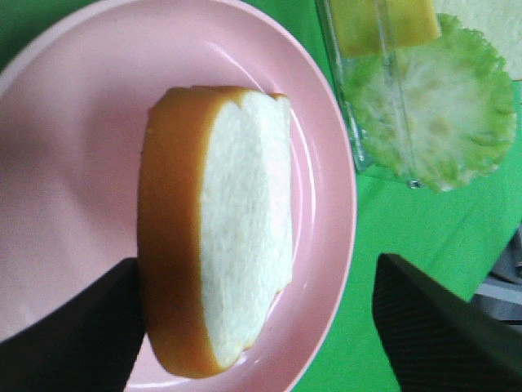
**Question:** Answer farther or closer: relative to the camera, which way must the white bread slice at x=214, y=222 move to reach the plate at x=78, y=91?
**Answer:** Farther

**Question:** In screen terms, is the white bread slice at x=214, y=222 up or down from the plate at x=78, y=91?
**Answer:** Down

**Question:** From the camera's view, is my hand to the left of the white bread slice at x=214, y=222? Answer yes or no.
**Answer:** No

